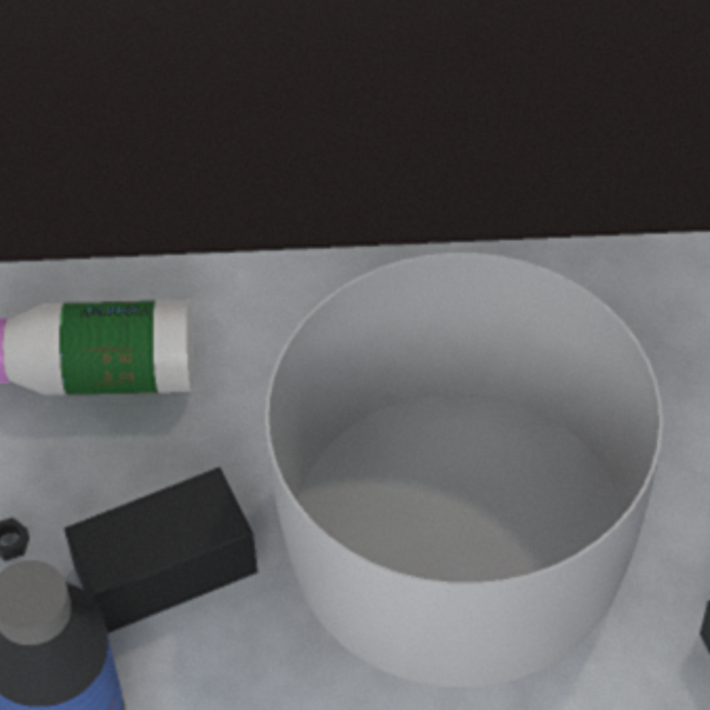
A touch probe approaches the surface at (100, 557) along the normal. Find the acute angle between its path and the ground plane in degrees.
90 degrees
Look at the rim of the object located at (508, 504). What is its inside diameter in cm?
15.8 centimetres
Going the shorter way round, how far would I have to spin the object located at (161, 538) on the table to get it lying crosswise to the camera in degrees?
24 degrees
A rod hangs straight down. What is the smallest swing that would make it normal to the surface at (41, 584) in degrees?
0 degrees
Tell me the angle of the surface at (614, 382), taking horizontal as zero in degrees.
88 degrees
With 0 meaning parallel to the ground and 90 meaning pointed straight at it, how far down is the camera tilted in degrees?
56 degrees
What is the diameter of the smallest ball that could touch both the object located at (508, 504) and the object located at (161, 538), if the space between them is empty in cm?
1.2 centimetres
